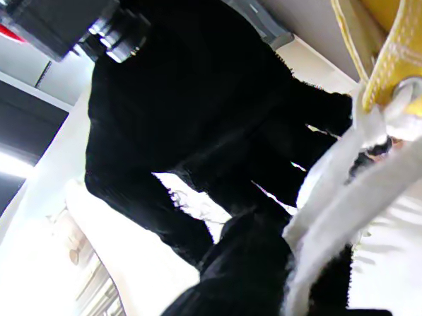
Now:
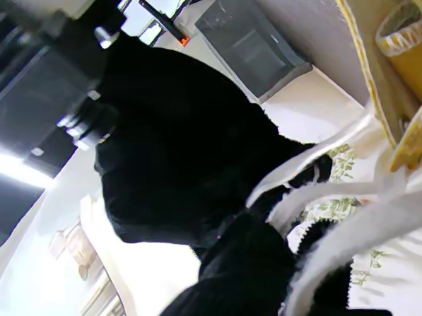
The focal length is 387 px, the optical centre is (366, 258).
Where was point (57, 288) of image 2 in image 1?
[49, 274]
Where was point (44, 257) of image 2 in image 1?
[33, 244]
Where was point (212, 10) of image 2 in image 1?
out of view
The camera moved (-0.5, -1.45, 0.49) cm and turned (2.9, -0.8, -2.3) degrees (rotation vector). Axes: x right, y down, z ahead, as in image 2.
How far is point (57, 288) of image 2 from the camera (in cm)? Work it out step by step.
Same point in image 1: (49, 274)
Lens distortion: small
With the camera's turn undone = (49, 274) rotated by (-2.9, 0.8, 2.3) degrees = (56, 281)
Disparity in y = 281 - 288 = -7 px, too small to triangulate
Depth by eye ≈ 77.5 cm
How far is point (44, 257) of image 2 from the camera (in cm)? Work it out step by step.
Same point in image 1: (33, 244)
Lens distortion: small
With the camera's turn undone = (33, 244) rotated by (-2.9, 0.8, 2.3) degrees = (43, 251)
Disparity in y = 251 - 257 = -6 px, too small to triangulate
Depth by eye ≈ 82.8 cm
